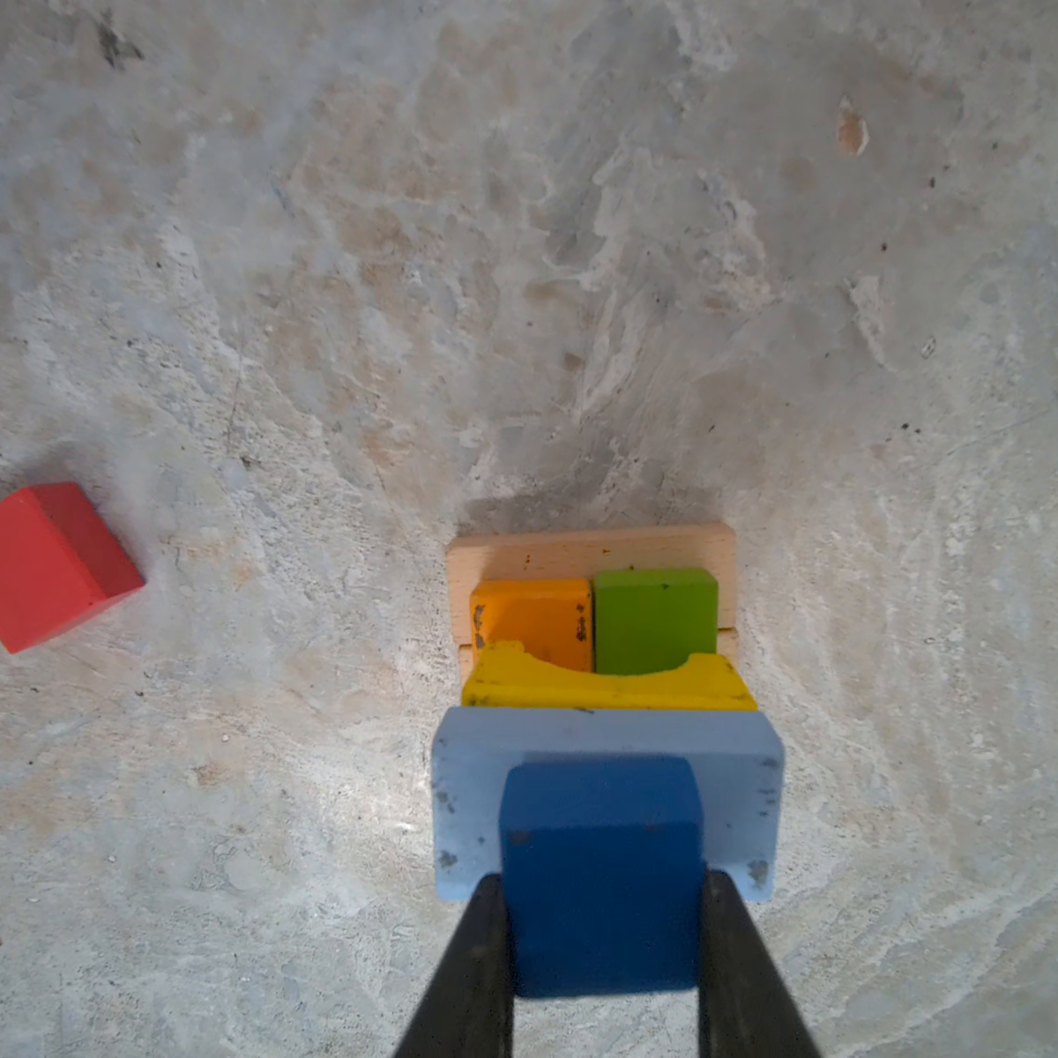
| the small dark-blue wooden cube @ x=600, y=824 depth (from camera) | 0.084 m. |
| the small dark-blue wooden cube @ x=600, y=824 width, estimated | 0.029 m. |
| Euclidean the small dark-blue wooden cube @ x=600, y=824–the red cube @ x=36, y=560 | 0.158 m. |
